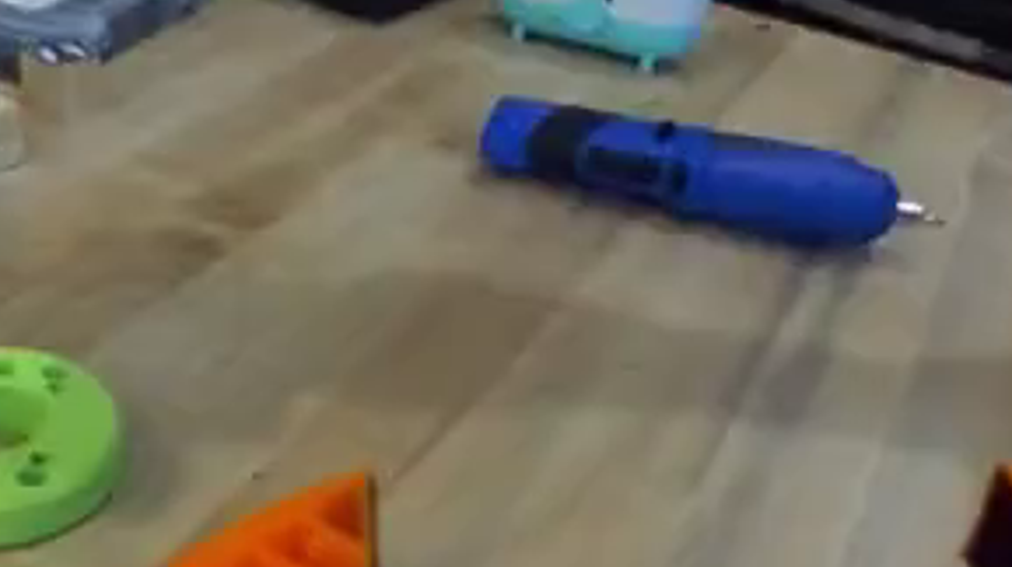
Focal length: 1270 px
Input: Is there a screwdriver in view? Return a boolean.
Output: true
